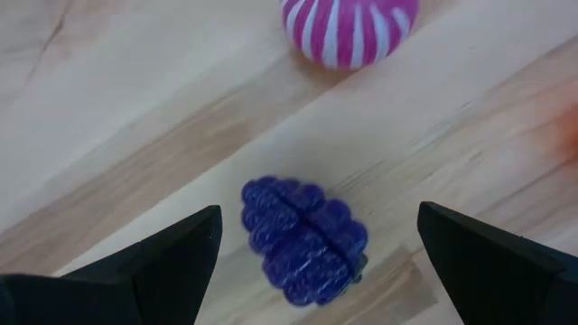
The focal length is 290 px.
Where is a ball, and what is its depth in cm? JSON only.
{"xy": [346, 32], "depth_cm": 10.5}
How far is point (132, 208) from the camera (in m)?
0.161
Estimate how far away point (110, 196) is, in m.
0.160
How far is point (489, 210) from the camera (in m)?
0.155
